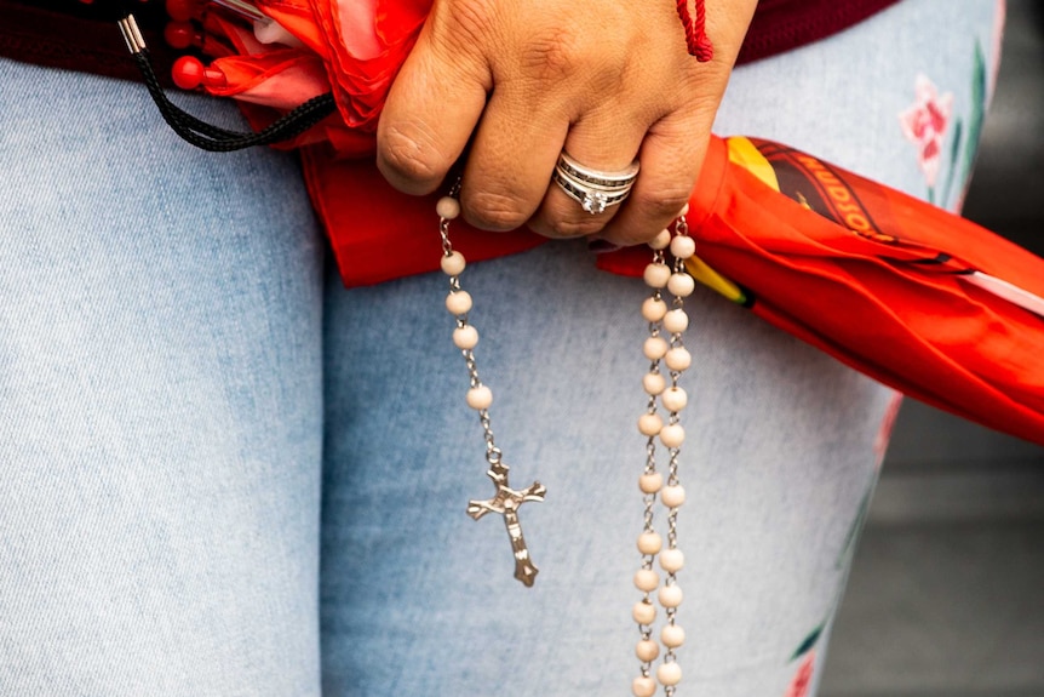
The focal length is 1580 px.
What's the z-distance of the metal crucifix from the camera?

0.444 meters

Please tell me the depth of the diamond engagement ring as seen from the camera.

0.394 meters

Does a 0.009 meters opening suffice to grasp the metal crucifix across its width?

no

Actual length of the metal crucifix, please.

0.039 meters

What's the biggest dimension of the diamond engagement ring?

0.020 meters

